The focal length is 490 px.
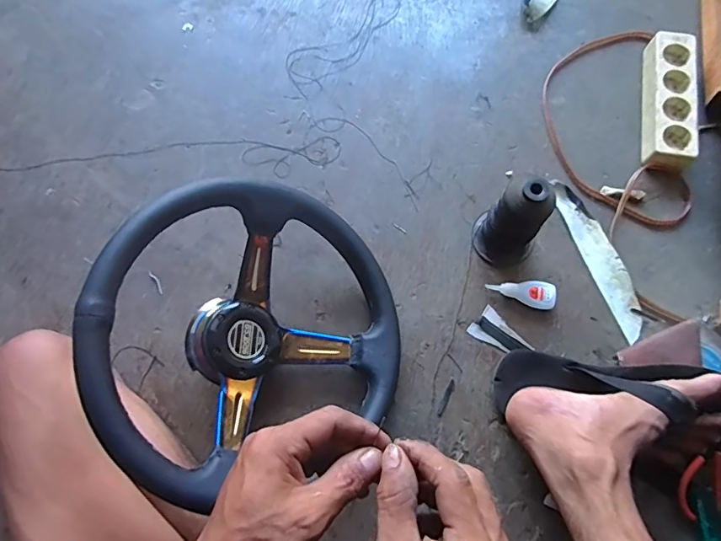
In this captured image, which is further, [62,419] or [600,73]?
[600,73]

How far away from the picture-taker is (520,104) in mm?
715

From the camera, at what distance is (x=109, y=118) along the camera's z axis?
0.726 meters

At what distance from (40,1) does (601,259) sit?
0.944 metres

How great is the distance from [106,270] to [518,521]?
0.514m

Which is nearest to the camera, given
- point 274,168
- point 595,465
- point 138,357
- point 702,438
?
point 595,465

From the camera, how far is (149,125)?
2.360ft

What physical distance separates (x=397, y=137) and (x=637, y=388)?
1.436 feet

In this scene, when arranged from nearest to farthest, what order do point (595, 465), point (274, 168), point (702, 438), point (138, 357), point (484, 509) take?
point (484, 509) → point (595, 465) → point (702, 438) → point (138, 357) → point (274, 168)

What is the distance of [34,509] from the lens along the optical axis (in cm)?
46.0

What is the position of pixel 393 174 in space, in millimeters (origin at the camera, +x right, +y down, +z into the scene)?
(47, -135, 690)

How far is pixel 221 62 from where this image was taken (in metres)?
0.748

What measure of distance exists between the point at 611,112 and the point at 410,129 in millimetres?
288

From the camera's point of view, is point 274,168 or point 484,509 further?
point 274,168

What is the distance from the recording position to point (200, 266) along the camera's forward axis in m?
0.658

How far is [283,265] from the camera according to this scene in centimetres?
65.2

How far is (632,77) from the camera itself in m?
0.713

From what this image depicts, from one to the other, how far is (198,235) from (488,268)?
39.3cm

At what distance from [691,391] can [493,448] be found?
219 mm

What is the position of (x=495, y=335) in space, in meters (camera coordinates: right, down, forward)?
(0.169, 0.082, 0.616)

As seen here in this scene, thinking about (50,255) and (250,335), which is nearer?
(250,335)

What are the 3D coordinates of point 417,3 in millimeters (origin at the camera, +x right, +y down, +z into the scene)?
(90, -421, 776)

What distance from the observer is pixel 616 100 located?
70.7 centimetres
